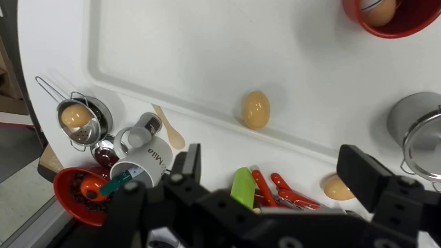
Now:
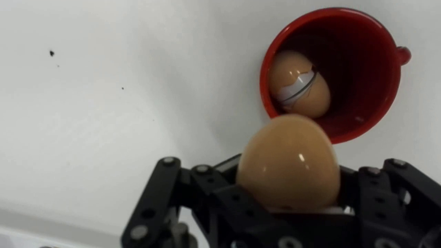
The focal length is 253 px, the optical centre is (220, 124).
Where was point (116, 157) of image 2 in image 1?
[218, 49]
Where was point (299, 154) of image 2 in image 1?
moved
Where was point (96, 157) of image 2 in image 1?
[203, 47]
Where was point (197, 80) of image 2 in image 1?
out of view
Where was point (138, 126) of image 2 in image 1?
[240, 25]
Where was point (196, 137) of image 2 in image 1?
[283, 38]
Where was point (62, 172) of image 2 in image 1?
[175, 57]
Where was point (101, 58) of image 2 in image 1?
out of view
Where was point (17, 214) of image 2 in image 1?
[137, 86]
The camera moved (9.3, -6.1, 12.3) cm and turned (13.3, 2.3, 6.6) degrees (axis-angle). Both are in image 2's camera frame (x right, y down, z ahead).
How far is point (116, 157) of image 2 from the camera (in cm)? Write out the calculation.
Same point in image 1: (218, 49)
Lens distortion: small
Without the rotation = (218, 49) rotated by (-13.3, -2.3, -6.6) degrees = (203, 111)
Parallax in x = 203 - 116 = 87 px
Pixels from centre = 203 - 220 = -17 px
Depth = (focal length * move right - pixels from centre * move ahead) / parallax = (253 * 9.3 - (-17) * 12.3) / 87 = (2352.9 - (-209.1)) / 87 = 2562 / 87 = 29.4 cm
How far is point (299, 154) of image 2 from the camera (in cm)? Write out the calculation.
Same point in image 1: it moved, so can't triangulate
Depth by eye ≈ 11.7 cm
